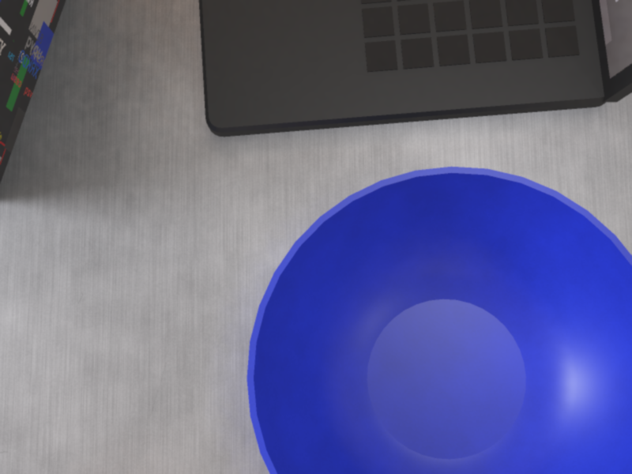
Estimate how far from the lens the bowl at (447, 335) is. ~47.8 centimeters
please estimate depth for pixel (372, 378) ~47.5 centimeters
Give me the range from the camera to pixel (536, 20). ~49.7 centimeters
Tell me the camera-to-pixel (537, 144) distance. ~49.8 centimeters
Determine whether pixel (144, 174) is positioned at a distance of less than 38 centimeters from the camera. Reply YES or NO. NO
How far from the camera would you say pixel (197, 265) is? ~49.2 centimeters
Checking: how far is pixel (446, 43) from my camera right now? ~49.6 centimeters
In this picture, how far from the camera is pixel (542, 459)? ~45.8 centimeters
